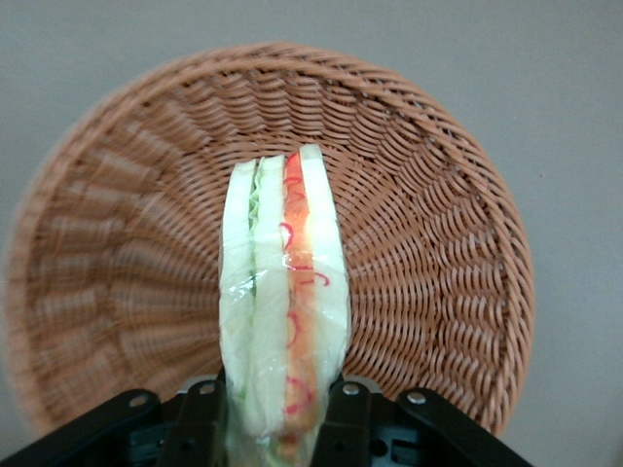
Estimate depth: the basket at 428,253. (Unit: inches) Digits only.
9.9

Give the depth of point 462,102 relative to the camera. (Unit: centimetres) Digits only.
26.2

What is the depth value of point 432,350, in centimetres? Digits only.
25.3

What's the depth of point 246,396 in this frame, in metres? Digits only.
0.128

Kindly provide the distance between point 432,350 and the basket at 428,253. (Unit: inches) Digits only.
2.6

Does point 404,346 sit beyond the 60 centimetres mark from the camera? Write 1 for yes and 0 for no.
0

